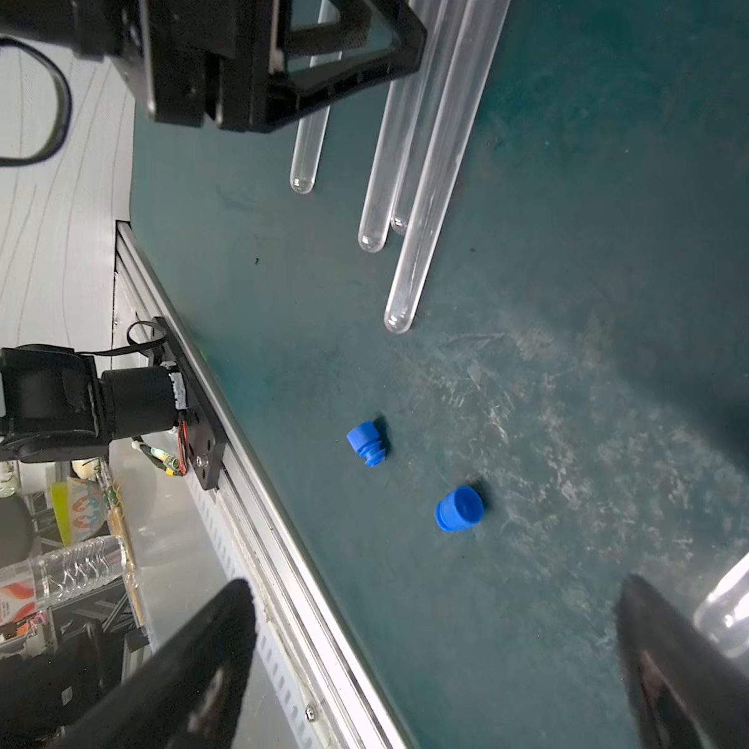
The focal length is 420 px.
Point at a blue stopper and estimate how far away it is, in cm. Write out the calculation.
Location: (462, 510)
Edge pixels: (437, 521), (481, 499)
Span in pixels = √((481 - 437)² + (521 - 499)²) = 49 px
Actual span ≈ 2.1 cm
Distance = focal length · actual span / span in pixels = 420 · 2.1 / 49 = 18.0 cm
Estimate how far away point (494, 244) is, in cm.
17.4
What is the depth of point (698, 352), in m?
0.128
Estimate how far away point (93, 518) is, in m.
0.713
